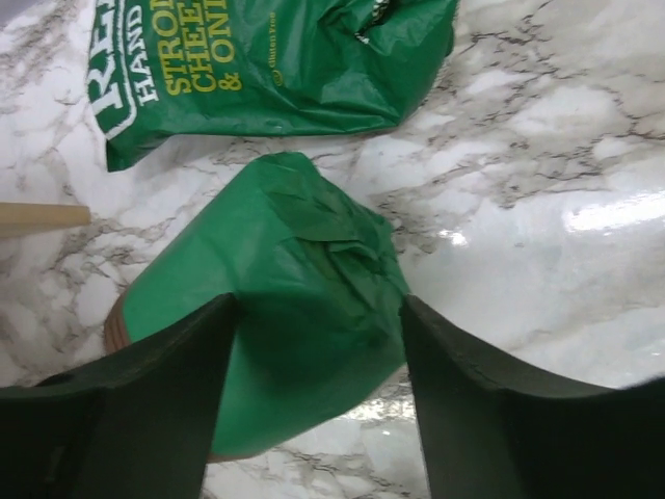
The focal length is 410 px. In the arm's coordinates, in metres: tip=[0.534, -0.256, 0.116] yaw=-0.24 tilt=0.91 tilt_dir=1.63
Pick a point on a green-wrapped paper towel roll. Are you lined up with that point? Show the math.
Green-wrapped paper towel roll: at (296, 250)
Going straight down, the gripper lands at: (317, 305)
Error right in the picture ≈ -0.003 m
Error up in the picture ≈ 0.020 m
Picture right, in the arm's axes = (cos(yaw), sin(yaw)) = (cos(-0.24), sin(-0.24)) = (0.971, -0.238)
Picture up, in the arm's axes = (-sin(yaw), cos(yaw)) = (0.238, 0.971)
Move = error right × picture right + error up × picture up = -0.003 × (0.971, -0.238) + 0.020 × (0.238, 0.971) = (0.002, 0.020) m
New position = tip + move = (0.534, -0.256) + (0.002, 0.020) = (0.536, -0.236) m
Distance to move = √(0.002² + 0.020²) = 0.02010 m
Lined up (within 0.02 m)? 0.02010 ≥ 0.02, so no
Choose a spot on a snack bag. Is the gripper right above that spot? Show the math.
Snack bag: at (270, 62)
Going straight down, the gripper lands at: (317, 305)
Error right in the picture ≈ -0.047 m
Error up in the picture ≈ 0.117 m
Picture right, in the arm's axes = (cos(yaw), sin(yaw)) = (cos(-0.24), sin(-0.24)) = (0.971, -0.238)
Picture up, in the arm's axes = (-sin(yaw), cos(yaw)) = (0.238, 0.971)
Move = error right × picture right + error up × picture up = -0.047 × (0.971, -0.238) + 0.117 × (0.238, 0.971) = (-0.018, 0.125) m
New position = tip + move = (0.534, -0.256) + (-0.018, 0.125) = (0.516, -0.131) m
Distance to move = √((-0.018)² + 0.125²) = 0.126 m
Lined up (within 0.02 m)? 0.126 ≥ 0.02, so no
